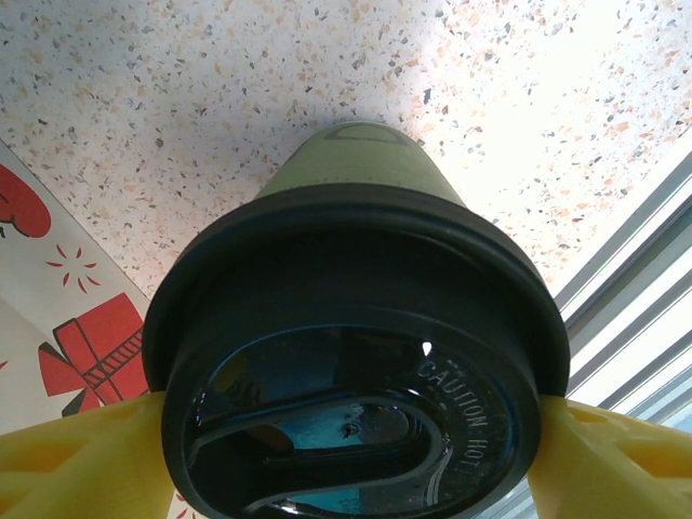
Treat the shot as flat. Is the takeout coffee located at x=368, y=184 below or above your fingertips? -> above
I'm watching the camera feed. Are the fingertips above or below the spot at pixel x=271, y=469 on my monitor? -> above
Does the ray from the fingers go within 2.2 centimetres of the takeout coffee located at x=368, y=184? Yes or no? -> no
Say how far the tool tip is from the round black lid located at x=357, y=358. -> approx 29 millimetres
